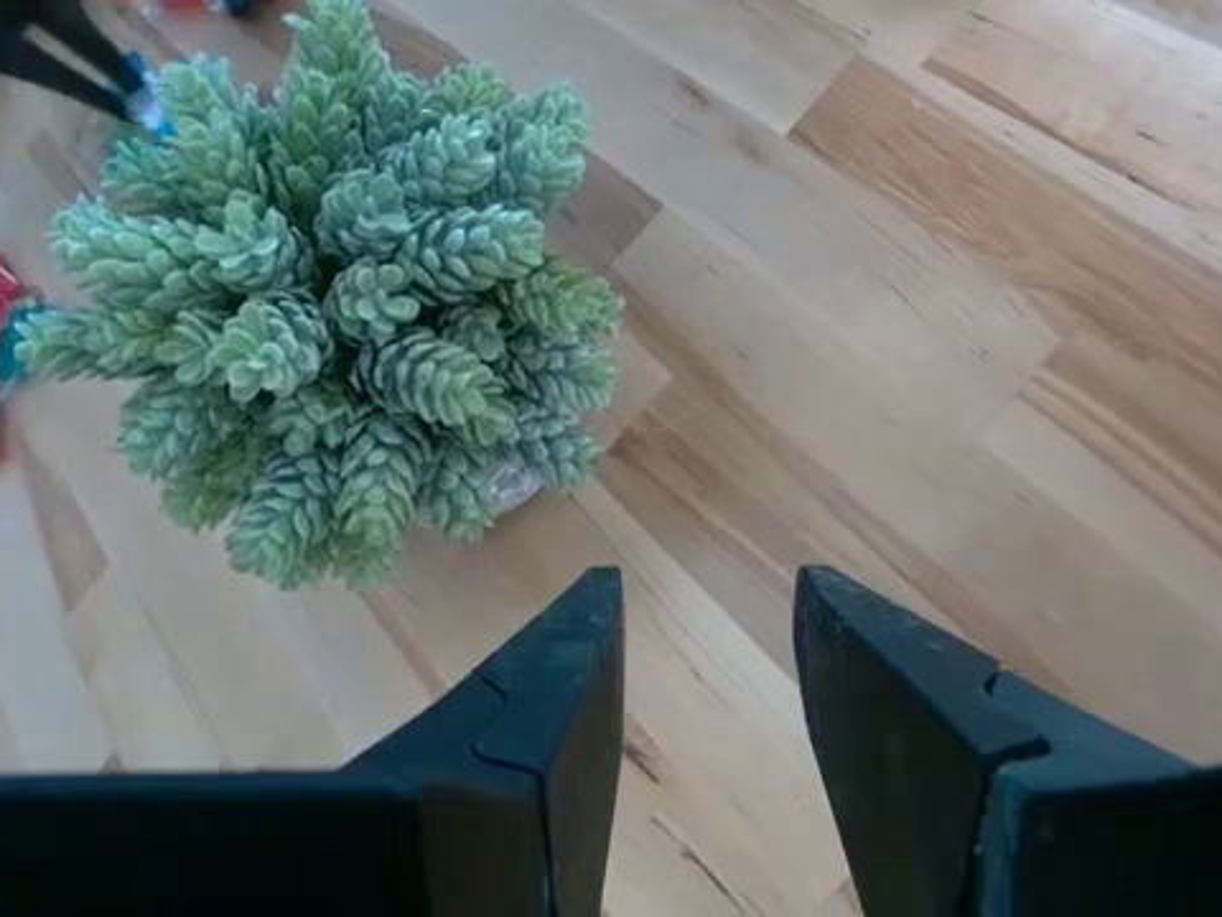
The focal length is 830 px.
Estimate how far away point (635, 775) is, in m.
0.254
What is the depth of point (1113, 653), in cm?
21.5
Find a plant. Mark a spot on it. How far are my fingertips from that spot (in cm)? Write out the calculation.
Where the fingertips would meet: pixel (721, 599), depth ≈ 10.9 cm
Plant: pixel (352, 327), depth ≈ 18.4 cm
Ahead = object depth - fingertip depth = 18.4 - 10.9 = 7.5 cm
Right of the fingertips ≈ -7.5 cm
Down from the fingertips ≈ -4.8 cm
Straight-line distance = sqrt(ahead^2 + right^2 + down^2) = sqrt(7.5^2 + (-7.5)^2 + (-4.8)^2) = 11.6 cm
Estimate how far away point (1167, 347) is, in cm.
22.8
